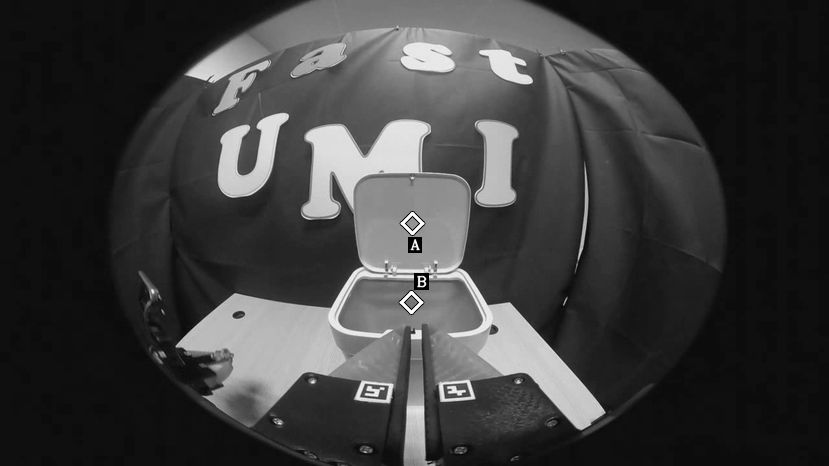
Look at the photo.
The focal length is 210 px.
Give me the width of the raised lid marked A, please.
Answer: 20.0 cm
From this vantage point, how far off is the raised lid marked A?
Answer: 35.1 cm
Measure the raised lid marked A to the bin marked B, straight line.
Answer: 19.5 cm
